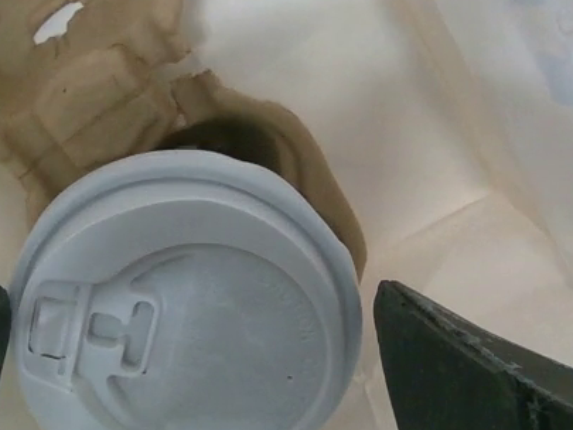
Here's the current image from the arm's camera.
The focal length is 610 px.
1. how far apart the grey lid at (x=184, y=316) and the spot at (x=294, y=324)
Answer in cm.
2.5 cm.
2. How do the spot at (x=71, y=215) and the spot at (x=463, y=344) compare, which is closer to the camera?
The spot at (x=463, y=344).
3. The grey lid at (x=184, y=316) — depth (cm)?
13.9 cm.
4. what is distance of the spot at (x=330, y=306) to the camera
Answer in cm.
14.2 cm.
5. Distance of the spot at (x=333, y=99) from the lens (cm)?
24.3 cm.
6. How far is the spot at (x=180, y=173) from me, looking through this camera (cm)?
13.5 cm.
